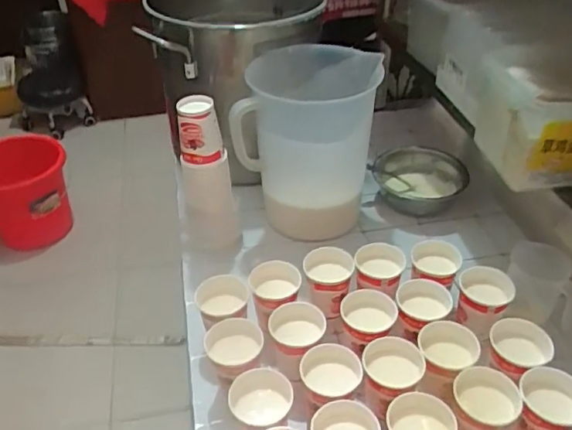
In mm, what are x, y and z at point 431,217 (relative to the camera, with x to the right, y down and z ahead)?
(253, 5, 952)

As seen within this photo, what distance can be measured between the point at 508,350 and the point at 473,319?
70mm

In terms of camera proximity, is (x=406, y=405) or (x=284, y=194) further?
(x=284, y=194)

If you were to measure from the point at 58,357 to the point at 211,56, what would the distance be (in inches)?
47.80

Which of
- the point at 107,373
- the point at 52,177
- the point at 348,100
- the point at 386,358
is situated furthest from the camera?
the point at 52,177

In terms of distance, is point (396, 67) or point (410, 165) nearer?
point (410, 165)

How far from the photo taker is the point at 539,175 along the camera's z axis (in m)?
0.638

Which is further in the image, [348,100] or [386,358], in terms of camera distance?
[348,100]

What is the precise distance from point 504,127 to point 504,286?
209 mm

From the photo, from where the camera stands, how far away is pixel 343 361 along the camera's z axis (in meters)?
0.628

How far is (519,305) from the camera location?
2.542ft

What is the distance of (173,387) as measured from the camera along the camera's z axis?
1.621 meters

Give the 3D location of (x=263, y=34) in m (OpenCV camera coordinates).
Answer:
(-0.036, -0.286, 0.868)

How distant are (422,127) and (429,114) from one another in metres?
0.040

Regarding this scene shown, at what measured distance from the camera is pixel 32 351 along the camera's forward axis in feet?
5.693

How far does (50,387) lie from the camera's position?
1.705 m

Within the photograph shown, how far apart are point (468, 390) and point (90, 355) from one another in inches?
54.22

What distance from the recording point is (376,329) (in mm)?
661

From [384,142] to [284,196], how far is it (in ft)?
1.812

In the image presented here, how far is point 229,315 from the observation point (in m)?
0.683

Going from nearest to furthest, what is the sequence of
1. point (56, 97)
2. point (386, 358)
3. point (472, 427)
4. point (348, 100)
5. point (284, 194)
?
point (472, 427), point (386, 358), point (348, 100), point (284, 194), point (56, 97)

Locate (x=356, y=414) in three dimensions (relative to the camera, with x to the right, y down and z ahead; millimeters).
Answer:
(75, 210, 578)

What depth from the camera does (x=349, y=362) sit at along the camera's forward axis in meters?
0.624
